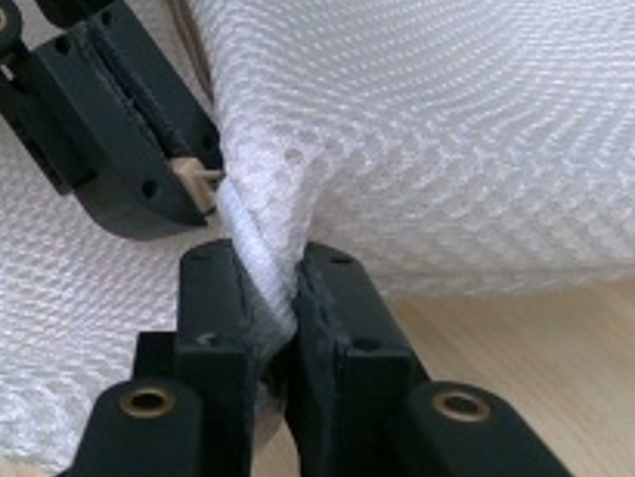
[request] So how far away from us is point column 57, row 438 in this picture?
[reply] 87 mm
[request] Estimate how far point column 326, row 441 lies from point column 509, row 181 in the physical scene.
[reply] 50 mm
[request] Which sits in front relative to the camera, point column 509, row 181 or point column 326, row 441?
[reply] point column 326, row 441
